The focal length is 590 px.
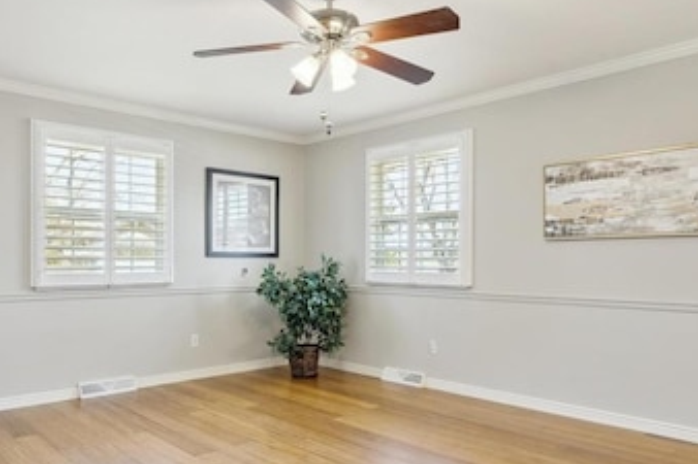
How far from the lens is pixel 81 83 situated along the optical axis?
459cm

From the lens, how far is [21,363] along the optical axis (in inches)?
177

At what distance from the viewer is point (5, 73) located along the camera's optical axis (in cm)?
434

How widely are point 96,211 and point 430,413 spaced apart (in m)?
3.26

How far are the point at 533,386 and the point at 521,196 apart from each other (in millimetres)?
1507

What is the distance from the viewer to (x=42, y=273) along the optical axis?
4610 millimetres

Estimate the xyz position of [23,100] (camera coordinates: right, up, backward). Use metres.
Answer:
(-2.58, 1.03, -4.63)

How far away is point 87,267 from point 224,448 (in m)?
2.25

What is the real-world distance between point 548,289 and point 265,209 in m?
3.08

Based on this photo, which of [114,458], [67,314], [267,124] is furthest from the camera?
[267,124]

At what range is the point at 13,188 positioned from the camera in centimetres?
453

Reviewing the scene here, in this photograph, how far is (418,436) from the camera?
12.6 ft

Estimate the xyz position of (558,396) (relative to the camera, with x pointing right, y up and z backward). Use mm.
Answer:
(1589, -1271, -4440)

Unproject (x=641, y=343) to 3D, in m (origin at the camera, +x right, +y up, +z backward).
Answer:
(2.00, -0.78, -4.05)

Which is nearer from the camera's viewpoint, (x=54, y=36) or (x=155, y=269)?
(x=54, y=36)

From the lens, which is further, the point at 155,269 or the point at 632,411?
the point at 155,269

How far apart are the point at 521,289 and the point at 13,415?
4009mm

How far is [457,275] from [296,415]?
6.09ft

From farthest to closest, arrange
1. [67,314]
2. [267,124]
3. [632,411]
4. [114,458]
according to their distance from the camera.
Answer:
[267,124] → [67,314] → [632,411] → [114,458]

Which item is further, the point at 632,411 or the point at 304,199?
the point at 304,199

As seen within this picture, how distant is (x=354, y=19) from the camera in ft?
9.88

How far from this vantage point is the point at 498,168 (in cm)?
492

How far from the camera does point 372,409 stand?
451 cm
